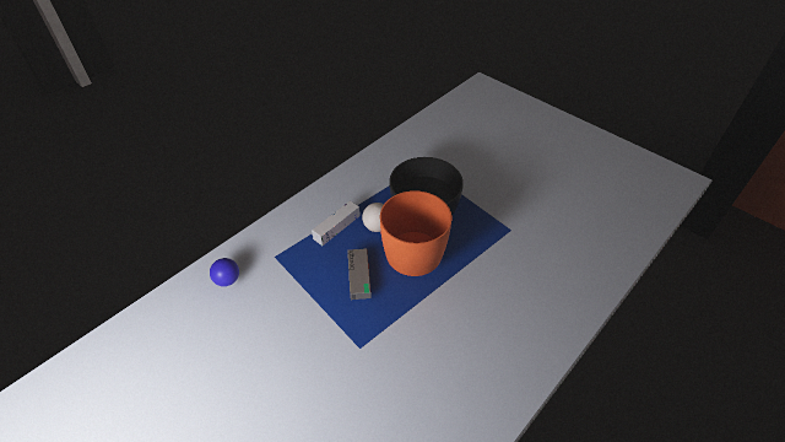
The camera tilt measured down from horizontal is 48°.
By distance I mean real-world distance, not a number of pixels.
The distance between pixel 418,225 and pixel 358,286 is 15.1 cm.
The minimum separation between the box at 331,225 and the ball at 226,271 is 12.5 cm.
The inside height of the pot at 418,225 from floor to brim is 8.5 cm.
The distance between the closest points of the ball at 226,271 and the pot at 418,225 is 22.0 cm.
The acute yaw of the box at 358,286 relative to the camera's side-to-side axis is 84°.
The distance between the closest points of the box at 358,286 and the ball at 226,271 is 16.4 cm.
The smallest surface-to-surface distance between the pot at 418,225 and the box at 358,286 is 2.7 cm.
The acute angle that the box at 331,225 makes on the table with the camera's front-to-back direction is 41°.
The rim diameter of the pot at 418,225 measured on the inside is 10.2 cm.
